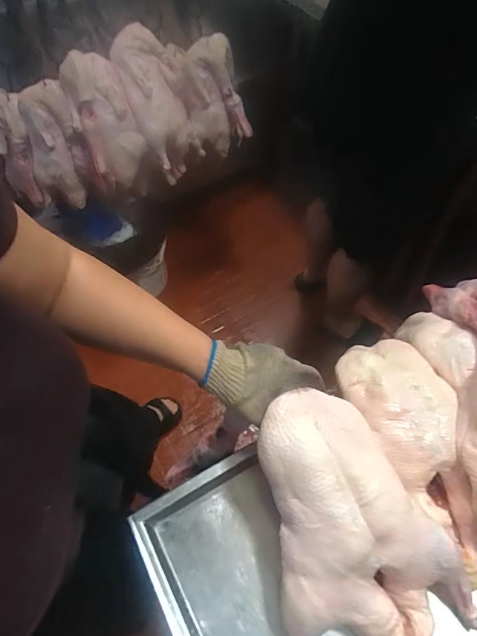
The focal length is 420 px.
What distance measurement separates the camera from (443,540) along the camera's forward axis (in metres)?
0.456

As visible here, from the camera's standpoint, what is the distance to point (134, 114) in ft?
3.619

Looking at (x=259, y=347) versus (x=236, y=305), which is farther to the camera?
(x=236, y=305)

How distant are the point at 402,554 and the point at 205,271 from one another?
1.526m

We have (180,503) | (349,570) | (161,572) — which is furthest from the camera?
(180,503)

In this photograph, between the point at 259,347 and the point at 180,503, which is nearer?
the point at 259,347

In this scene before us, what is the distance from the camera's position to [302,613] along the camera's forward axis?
0.430 meters

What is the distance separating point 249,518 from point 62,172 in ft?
3.342

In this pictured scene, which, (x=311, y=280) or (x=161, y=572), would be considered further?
(x=311, y=280)

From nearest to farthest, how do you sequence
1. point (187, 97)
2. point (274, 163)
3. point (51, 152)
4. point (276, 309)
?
point (51, 152) → point (187, 97) → point (274, 163) → point (276, 309)

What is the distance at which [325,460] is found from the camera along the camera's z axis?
445mm

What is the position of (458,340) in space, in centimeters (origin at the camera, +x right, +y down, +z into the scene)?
(29.7, 3.1, 57.0)

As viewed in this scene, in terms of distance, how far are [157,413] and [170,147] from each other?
827 millimetres

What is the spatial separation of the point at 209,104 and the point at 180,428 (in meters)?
1.068

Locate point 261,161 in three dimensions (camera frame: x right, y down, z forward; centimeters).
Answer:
(8.4, -57.2, 154.1)

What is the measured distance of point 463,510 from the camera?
49.8cm

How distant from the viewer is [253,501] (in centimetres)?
56.4

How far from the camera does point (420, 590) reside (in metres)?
0.460

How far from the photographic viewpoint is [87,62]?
1.023 metres

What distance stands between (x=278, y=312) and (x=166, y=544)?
1305 mm

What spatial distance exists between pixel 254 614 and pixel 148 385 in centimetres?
100.7

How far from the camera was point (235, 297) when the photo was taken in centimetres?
183.1

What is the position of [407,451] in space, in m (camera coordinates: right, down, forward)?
(0.206, 0.162, 0.508)
